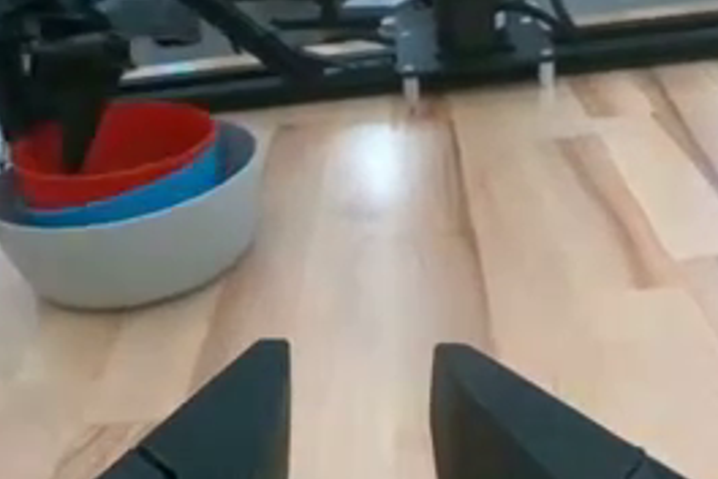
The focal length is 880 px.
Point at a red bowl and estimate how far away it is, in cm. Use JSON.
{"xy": [153, 134], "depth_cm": 54.9}
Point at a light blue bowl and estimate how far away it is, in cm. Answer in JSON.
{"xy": [189, 180], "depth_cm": 47.1}
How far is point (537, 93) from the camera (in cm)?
68.6
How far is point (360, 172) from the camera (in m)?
0.596
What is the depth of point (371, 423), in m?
0.362
